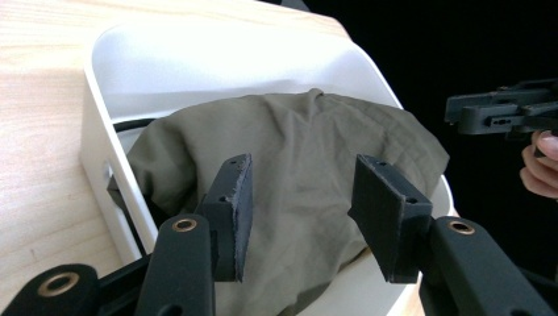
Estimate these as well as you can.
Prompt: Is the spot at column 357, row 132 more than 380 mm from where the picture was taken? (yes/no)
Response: no

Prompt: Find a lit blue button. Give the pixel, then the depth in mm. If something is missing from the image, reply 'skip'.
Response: skip

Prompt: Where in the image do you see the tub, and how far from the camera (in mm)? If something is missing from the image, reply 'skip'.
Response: column 198, row 59, 199 mm

